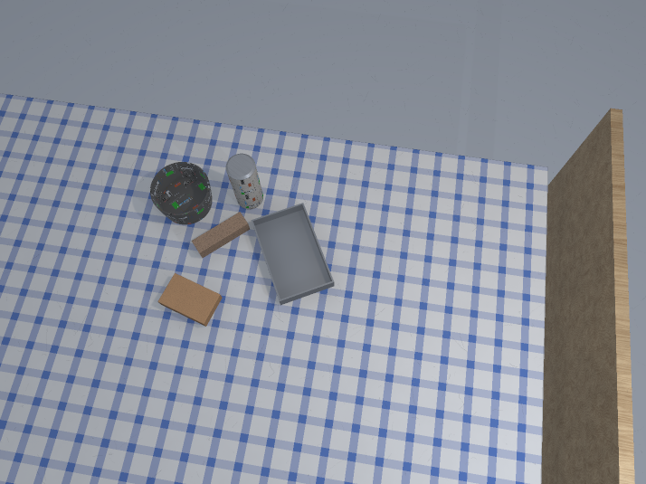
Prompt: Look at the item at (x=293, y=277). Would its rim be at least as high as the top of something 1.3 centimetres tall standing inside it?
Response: Yes.

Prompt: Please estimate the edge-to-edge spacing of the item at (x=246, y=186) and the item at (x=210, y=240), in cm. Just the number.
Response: 1.8

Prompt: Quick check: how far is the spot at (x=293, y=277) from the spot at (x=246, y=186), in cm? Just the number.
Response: 19.0

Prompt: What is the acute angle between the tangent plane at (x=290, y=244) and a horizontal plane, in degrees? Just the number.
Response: 0

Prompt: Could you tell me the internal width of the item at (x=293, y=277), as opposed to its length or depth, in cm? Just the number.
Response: 10.0

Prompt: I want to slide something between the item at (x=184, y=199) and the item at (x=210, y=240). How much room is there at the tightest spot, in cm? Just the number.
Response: 3.7

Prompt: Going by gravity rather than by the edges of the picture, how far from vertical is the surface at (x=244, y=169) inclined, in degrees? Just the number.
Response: 89

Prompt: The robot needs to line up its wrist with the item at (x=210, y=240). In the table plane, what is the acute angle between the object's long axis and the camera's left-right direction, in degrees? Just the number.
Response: 34

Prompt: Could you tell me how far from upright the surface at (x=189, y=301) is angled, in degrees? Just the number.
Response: 90

